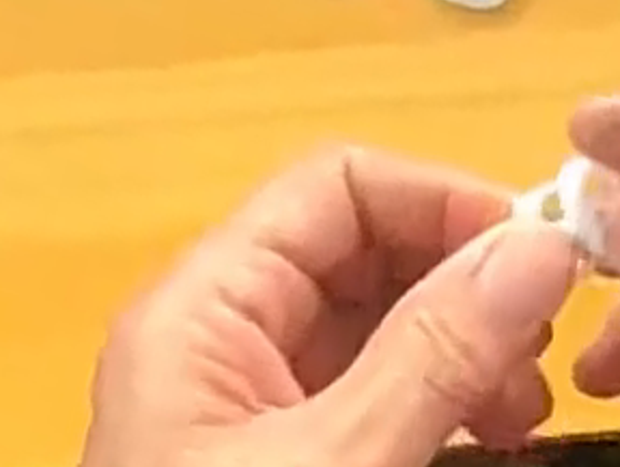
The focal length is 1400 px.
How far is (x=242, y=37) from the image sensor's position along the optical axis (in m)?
0.401

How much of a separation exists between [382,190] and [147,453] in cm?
6.2

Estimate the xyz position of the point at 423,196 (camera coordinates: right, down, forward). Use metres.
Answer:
(0.021, -0.007, 0.258)

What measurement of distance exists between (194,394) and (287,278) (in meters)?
0.027

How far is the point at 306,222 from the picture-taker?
0.254 metres

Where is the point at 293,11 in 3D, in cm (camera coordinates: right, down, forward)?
(-0.5, -6.4, 40.3)

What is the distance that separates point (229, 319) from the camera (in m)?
0.246

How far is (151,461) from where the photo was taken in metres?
0.236

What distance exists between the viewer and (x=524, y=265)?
25.0cm

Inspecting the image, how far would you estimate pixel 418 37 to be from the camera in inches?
15.82

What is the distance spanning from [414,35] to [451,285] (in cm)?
16.8

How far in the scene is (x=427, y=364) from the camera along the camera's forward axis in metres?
0.238

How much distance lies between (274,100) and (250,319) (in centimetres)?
15.7

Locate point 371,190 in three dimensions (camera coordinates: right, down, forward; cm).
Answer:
(1.1, -0.8, 25.7)

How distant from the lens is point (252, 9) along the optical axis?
0.403 meters

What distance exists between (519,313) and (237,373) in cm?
5.0

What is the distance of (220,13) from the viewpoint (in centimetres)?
40.2
